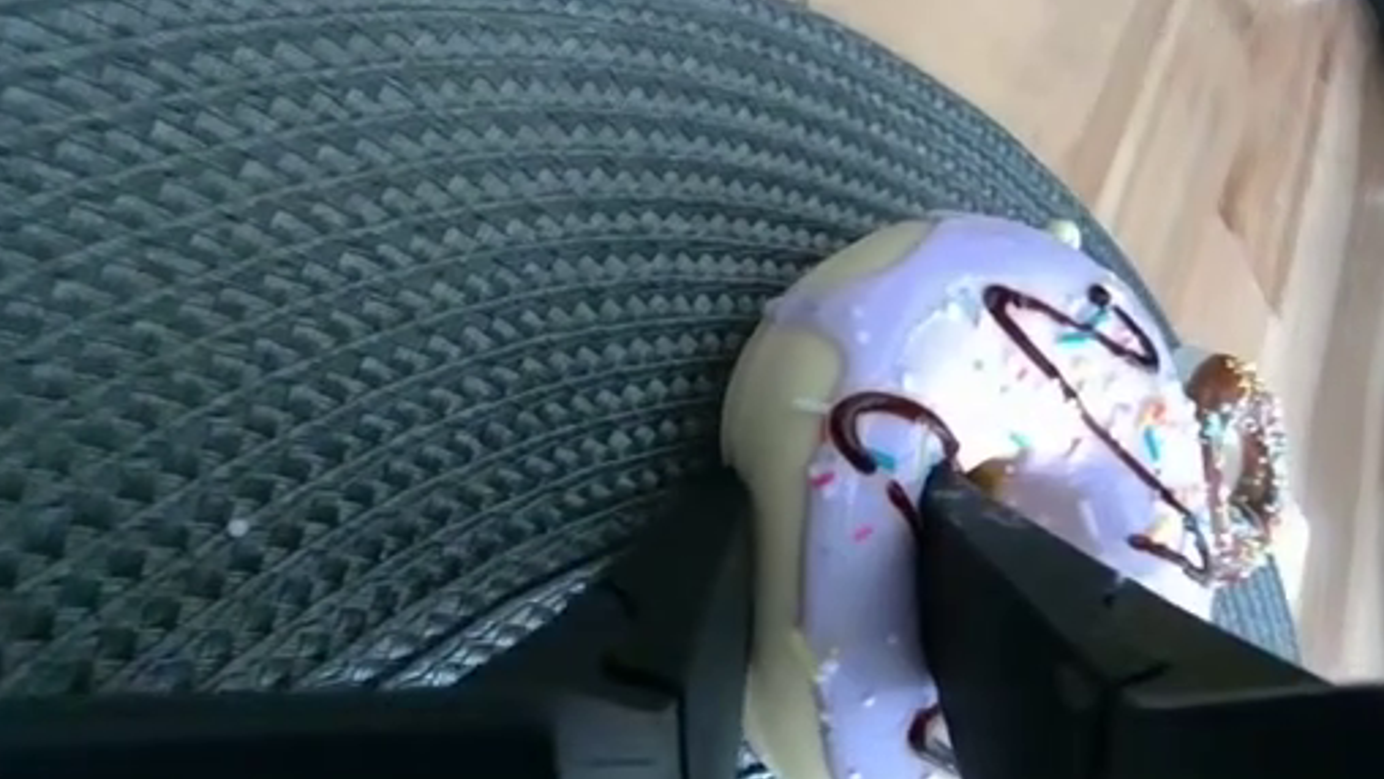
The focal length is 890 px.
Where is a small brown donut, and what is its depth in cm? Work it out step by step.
Pixel: (1235, 401)
Edge pixels: (1228, 356), (1257, 566)
Size in pixels = √((1257 - 1228)² + (566 - 356)²) = 212 px
True size ≈ 3.7 cm
Distance from the camera = focal length · true size / size in pixels = 890 · 3.7 / 212 = 15.5 cm
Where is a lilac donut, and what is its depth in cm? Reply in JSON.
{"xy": [963, 347], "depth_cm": 10.0}
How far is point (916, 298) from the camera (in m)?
0.101
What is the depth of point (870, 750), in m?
0.095
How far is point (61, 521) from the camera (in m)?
0.071
